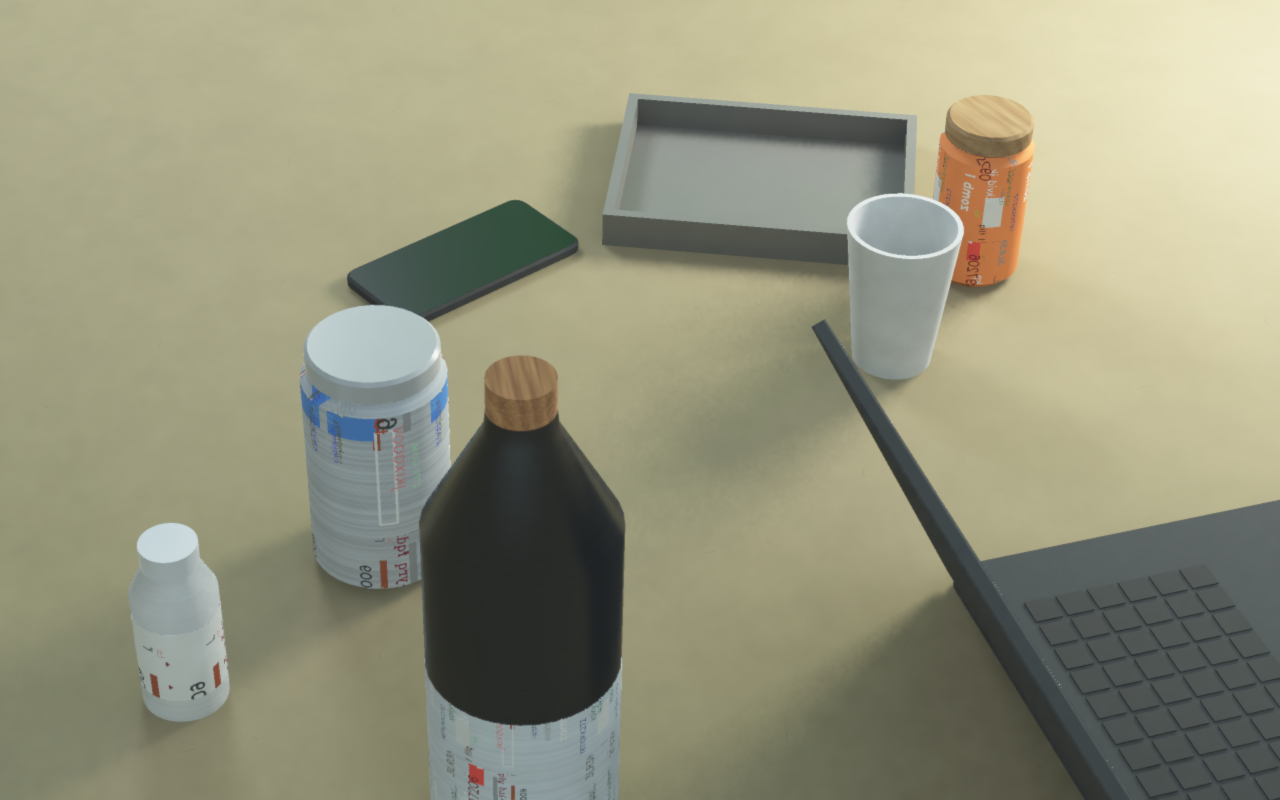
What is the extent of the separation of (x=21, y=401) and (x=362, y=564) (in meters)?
0.278

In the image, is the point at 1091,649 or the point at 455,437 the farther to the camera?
the point at 455,437

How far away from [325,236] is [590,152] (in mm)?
207

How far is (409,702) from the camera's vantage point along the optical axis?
1.271 metres

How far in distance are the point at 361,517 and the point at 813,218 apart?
0.467m

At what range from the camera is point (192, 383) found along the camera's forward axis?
1481 millimetres

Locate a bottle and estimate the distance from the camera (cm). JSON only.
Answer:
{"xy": [522, 606], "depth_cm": 100.2}

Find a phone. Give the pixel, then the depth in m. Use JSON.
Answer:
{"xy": [464, 261], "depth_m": 1.576}

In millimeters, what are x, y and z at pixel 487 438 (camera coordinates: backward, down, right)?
(-993, 16, -63)

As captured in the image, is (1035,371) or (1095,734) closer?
(1095,734)

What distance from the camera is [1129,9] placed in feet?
6.169

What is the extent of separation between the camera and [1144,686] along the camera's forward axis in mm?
1275

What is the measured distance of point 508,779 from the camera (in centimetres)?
106.7

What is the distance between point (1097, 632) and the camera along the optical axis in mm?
1307

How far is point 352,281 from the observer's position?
155.6cm

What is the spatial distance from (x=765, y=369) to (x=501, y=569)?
534mm

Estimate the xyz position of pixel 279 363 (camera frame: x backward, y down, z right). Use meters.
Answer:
(-1.499, -0.023, -0.223)

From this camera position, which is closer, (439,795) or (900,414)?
(439,795)

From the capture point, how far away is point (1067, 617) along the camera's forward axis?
131.7cm
